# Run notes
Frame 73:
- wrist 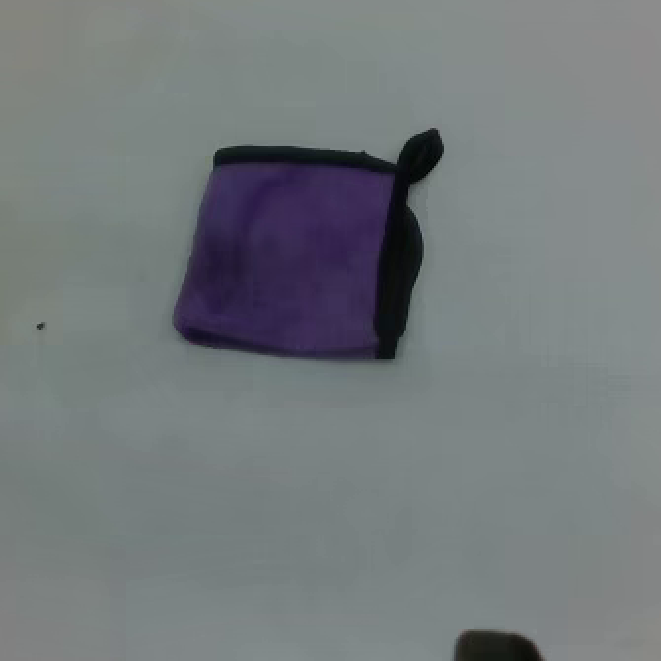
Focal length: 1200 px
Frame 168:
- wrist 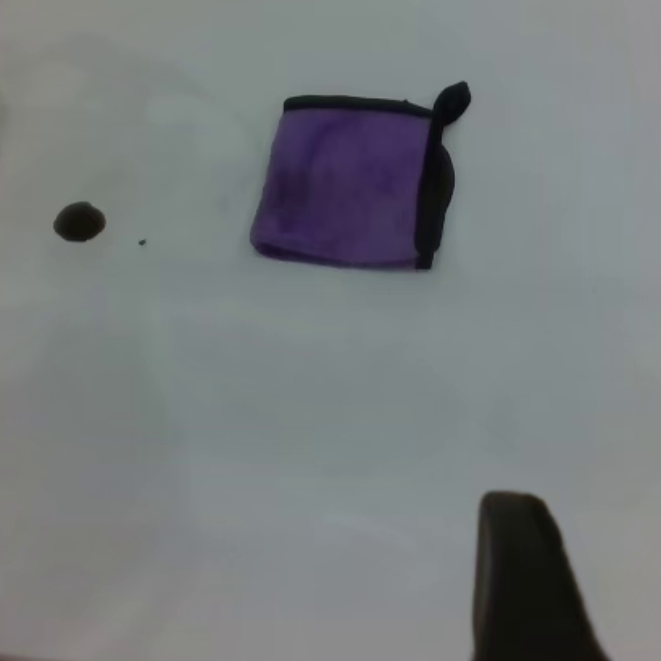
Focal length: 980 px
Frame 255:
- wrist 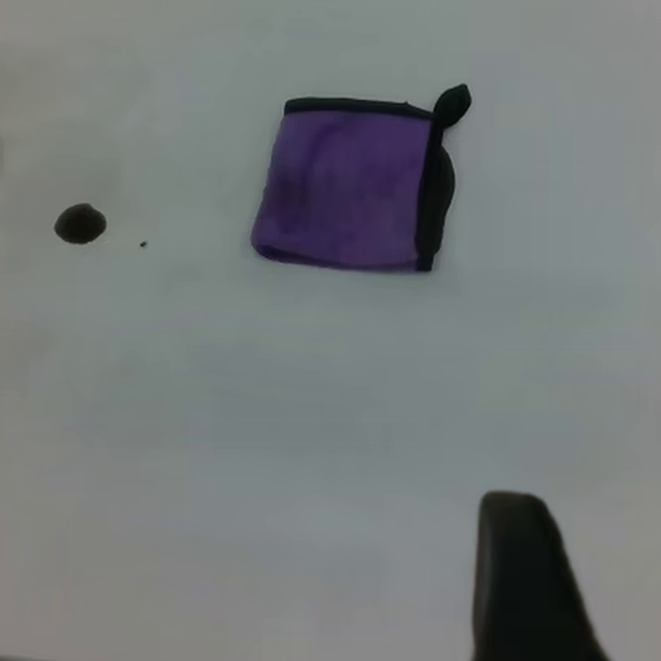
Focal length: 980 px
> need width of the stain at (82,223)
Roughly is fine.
28 millimetres
